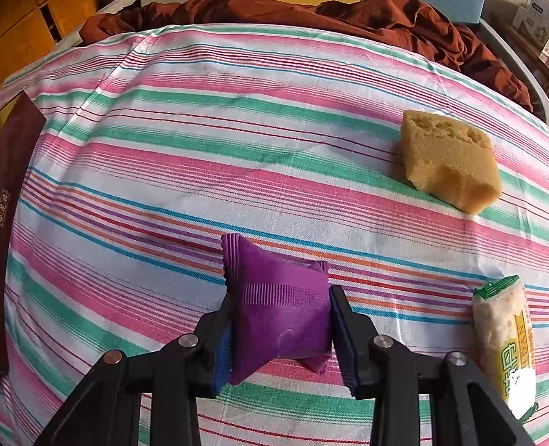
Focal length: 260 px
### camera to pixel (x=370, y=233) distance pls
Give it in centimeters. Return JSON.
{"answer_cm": 13.8}

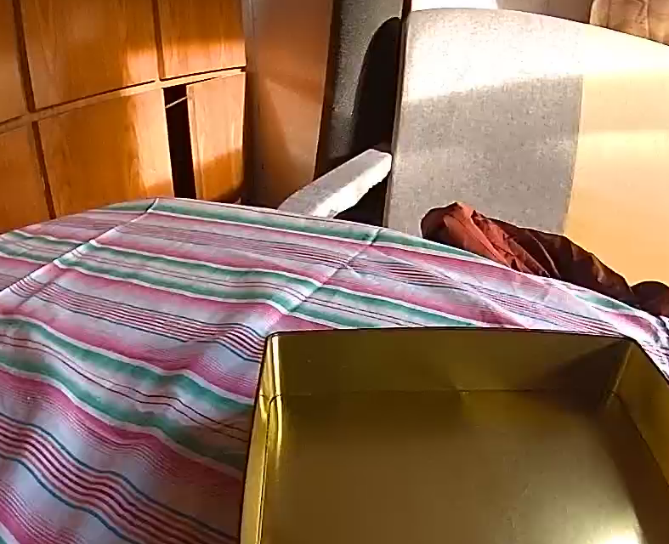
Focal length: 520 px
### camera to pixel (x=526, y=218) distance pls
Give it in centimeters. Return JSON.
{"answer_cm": 101.7}

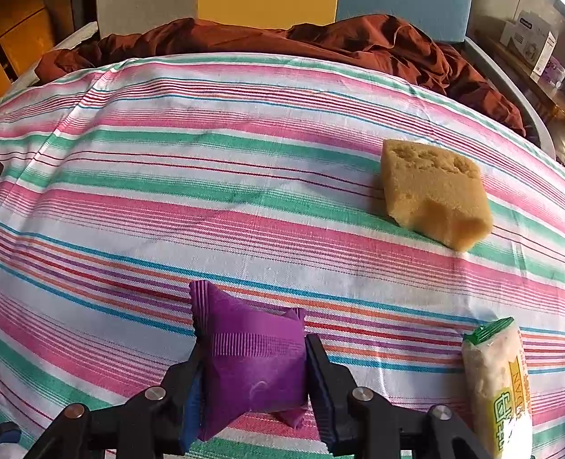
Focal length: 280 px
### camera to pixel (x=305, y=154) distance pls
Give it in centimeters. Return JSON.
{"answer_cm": 18.1}

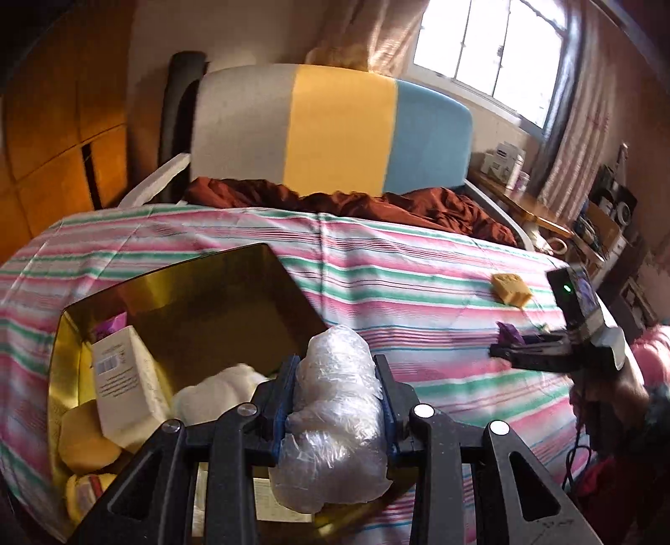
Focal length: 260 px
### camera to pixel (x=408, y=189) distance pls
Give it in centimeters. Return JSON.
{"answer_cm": 93.8}

